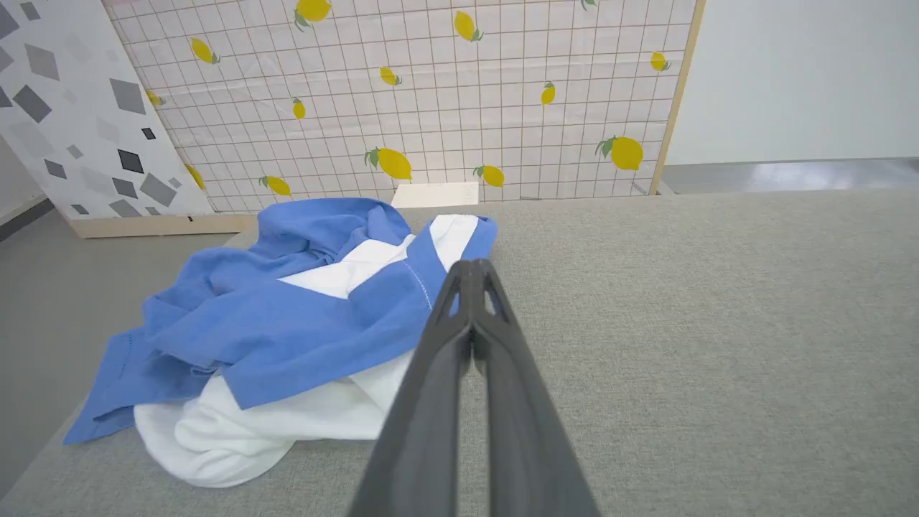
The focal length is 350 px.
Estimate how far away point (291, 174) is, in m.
0.956
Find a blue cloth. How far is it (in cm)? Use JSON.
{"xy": [288, 338], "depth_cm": 19.0}
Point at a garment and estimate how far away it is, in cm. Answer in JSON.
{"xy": [215, 442], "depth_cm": 18.5}
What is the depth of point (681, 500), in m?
0.168
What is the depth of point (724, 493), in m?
0.167
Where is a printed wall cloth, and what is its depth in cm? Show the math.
Position in the image: (346, 98)
Endpoints: (158, 106), (670, 106)
Apparent span = 670 - 158 = 512 px
Actual span: about 124.9 cm
Depth = focal length * actual span / apparent span = 350 * 124.9 / 512 = 85.4 cm
